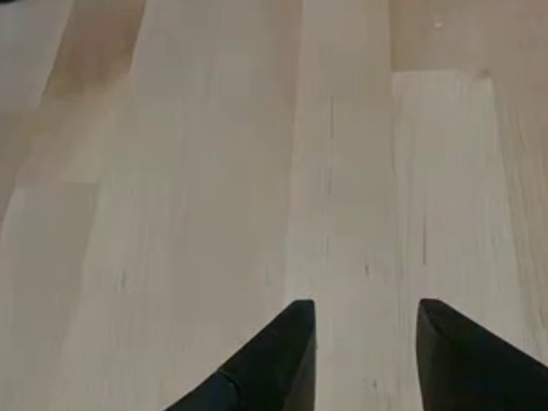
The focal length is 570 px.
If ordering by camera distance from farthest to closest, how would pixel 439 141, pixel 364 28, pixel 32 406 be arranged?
1. pixel 364 28
2. pixel 439 141
3. pixel 32 406

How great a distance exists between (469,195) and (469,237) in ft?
0.066

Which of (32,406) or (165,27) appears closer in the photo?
(32,406)

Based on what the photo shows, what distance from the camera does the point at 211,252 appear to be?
9.87 inches

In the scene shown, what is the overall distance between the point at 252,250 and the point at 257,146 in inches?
2.15

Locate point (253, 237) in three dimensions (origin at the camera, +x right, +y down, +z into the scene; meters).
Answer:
(-0.008, 0.014, 0.250)

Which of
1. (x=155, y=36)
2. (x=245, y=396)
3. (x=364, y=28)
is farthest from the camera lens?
(x=155, y=36)

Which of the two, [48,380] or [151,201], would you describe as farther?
[151,201]

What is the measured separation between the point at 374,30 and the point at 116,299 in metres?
0.185

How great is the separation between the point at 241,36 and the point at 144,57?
0.055 metres

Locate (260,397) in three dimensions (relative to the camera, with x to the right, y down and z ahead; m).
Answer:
(-0.001, 0.023, 0.067)

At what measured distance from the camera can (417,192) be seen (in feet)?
0.804

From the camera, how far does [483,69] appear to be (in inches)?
10.66

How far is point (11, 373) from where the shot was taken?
0.790 feet

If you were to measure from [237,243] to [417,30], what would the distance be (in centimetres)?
14.5

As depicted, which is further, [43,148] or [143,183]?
[43,148]

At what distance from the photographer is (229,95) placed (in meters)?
0.293

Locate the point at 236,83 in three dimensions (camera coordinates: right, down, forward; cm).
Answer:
(-1.9, -6.3, 29.7)

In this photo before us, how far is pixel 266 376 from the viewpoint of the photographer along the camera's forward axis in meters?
0.073

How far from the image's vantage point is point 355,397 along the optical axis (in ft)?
0.681

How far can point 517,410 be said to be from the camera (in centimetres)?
6.2

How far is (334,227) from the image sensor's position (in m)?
0.245

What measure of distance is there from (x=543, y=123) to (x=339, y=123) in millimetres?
93
